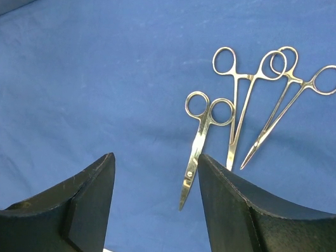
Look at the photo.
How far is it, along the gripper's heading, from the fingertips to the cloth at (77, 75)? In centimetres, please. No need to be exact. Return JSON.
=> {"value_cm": 17}
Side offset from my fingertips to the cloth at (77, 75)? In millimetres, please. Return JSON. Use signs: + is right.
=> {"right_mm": -102}
